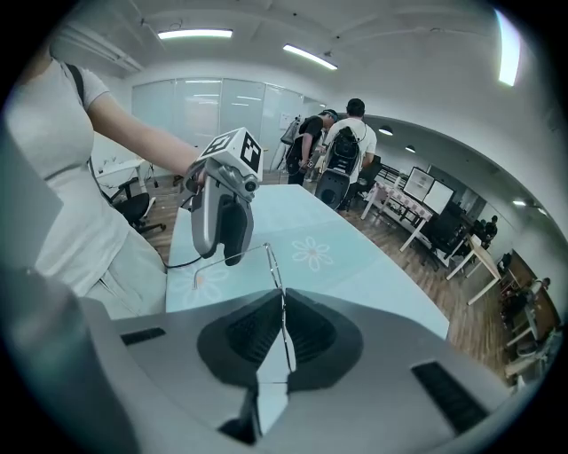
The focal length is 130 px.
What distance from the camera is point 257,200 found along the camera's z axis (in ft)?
2.29

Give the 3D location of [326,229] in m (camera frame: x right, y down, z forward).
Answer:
(0.196, 0.016, 0.595)

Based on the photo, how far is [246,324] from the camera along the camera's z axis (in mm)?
62

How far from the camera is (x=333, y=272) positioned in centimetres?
41.1

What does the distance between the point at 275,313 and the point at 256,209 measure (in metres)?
0.57

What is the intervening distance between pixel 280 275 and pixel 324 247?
0.702 feet

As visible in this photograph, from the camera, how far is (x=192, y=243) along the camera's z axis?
40.4cm

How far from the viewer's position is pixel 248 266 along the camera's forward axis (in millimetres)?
384

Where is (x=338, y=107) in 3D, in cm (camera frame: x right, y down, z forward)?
(161.0, -344.3, 298.4)

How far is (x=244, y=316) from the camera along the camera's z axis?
62 millimetres

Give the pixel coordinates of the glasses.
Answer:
[277,272]

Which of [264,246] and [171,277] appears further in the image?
[264,246]

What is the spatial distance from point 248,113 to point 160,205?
9.168 feet

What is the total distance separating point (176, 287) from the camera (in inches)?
11.06

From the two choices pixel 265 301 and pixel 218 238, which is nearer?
pixel 265 301

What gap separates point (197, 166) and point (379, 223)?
9.154 feet

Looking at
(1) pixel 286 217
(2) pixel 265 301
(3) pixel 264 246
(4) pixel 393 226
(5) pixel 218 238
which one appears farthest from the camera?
(4) pixel 393 226

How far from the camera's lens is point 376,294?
355 millimetres
